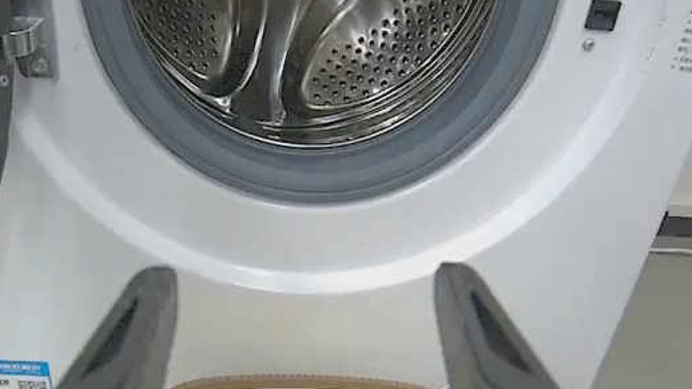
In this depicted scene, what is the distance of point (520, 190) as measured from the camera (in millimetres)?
552

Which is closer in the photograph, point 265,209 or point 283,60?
point 265,209

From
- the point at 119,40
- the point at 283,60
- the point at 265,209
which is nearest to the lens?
the point at 119,40

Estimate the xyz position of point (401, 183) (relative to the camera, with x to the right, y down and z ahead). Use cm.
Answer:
(4.4, -0.7, 54.6)

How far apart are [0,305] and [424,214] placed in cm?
37.3

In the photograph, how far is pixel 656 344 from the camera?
3.104ft

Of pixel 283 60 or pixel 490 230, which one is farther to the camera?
pixel 283 60

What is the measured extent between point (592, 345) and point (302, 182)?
320 millimetres

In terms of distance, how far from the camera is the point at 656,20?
19.43 inches

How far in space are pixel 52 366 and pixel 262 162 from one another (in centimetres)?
27.5

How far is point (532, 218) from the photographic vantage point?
1.791 feet

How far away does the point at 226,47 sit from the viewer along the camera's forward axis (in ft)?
2.791

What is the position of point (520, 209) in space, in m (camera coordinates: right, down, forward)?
(0.144, 0.014, 0.551)

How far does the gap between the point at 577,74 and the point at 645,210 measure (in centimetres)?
13.3

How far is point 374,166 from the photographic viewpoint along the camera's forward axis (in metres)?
0.540

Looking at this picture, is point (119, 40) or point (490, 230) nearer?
point (119, 40)

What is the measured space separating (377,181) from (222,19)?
40.0 centimetres

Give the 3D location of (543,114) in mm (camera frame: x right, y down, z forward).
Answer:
(154, -62, 527)

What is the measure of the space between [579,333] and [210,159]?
0.373 meters

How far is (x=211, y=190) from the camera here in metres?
0.534

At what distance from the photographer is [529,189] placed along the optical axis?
21.69 inches

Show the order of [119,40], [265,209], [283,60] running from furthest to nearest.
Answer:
[283,60]
[265,209]
[119,40]

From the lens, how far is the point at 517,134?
0.532 m
